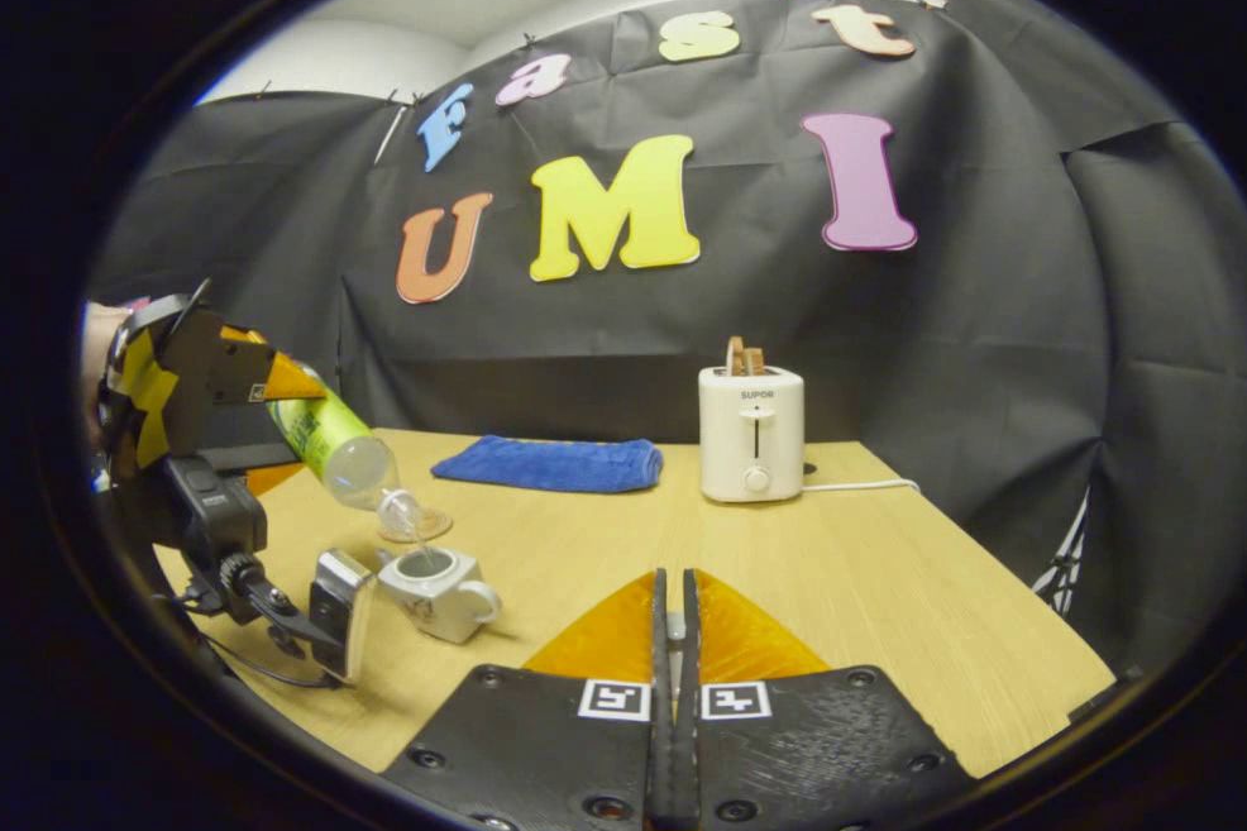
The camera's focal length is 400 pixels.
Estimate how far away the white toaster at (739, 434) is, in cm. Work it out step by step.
True span ≈ 12.1 cm
Edge pixels: (700, 434), (803, 434)
Apparent span = 803 - 700 = 103 px
Depth = focal length * true span / apparent span = 400 * 12.1 / 103 = 47.0 cm
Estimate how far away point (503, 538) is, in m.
0.37
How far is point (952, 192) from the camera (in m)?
0.48
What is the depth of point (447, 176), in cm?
80.6
